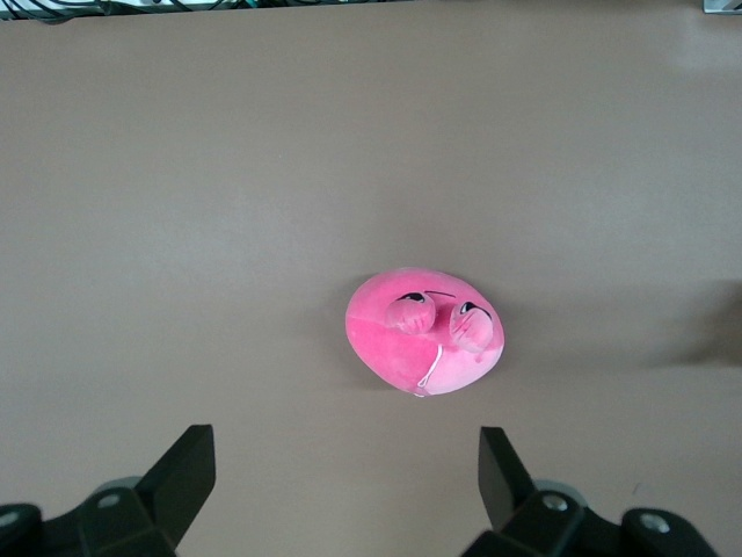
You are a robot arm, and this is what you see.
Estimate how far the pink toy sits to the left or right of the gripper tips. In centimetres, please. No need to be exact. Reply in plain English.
To be in line with the pink toy, the fingertips should slide 6 cm to the right.
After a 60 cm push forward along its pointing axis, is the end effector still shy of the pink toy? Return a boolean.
False
